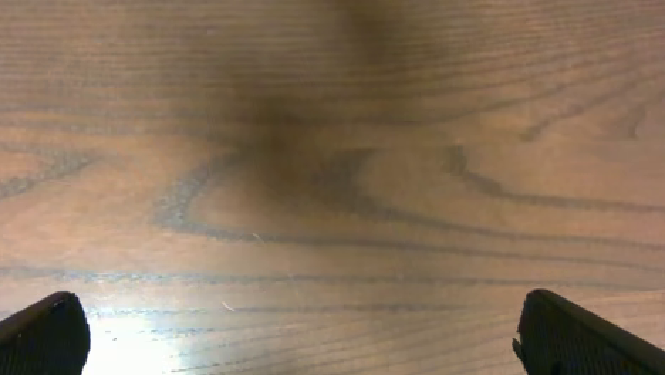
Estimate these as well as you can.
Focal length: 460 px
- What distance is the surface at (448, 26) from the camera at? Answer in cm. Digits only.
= 29.8
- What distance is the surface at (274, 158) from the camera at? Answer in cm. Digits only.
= 26.4
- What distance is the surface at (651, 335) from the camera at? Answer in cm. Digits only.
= 30.3
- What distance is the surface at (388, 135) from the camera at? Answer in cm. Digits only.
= 28.1
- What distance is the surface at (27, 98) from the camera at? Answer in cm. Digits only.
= 23.8
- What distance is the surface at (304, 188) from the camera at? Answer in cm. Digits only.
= 26.6
